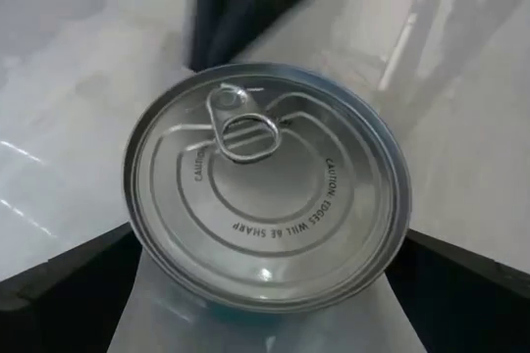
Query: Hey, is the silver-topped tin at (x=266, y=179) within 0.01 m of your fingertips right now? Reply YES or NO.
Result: NO.
